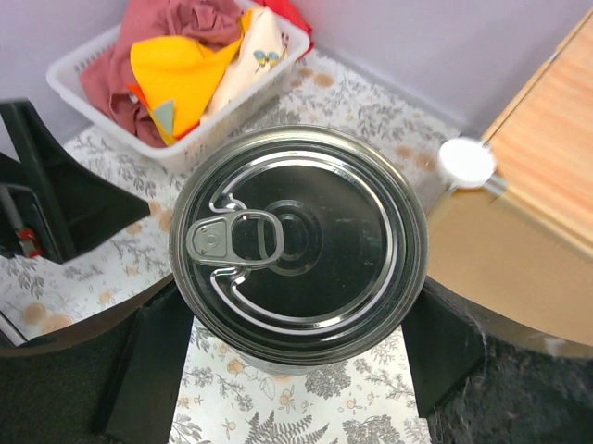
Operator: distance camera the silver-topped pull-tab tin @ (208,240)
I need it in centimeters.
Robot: I'd say 11.2 centimeters.
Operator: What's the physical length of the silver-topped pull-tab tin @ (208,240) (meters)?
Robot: Around 0.030 meters long.
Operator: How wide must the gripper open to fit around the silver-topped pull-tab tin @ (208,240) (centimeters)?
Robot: The silver-topped pull-tab tin @ (208,240): about 1.7 centimeters.
